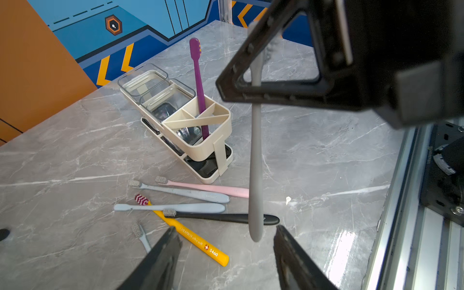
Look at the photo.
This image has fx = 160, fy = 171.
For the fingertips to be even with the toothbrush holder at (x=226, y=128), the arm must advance six inches.
